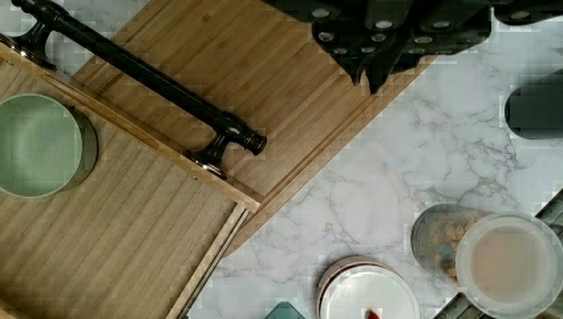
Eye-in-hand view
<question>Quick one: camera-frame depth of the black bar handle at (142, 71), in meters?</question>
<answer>0.444</answer>
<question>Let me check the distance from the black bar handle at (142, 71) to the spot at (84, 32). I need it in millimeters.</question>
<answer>80</answer>
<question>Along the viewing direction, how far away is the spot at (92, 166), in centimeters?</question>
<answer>49.1</answer>
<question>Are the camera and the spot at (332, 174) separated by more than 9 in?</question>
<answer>Yes</answer>
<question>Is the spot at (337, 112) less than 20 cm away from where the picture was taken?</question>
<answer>No</answer>
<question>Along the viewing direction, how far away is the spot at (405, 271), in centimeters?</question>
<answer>53.5</answer>
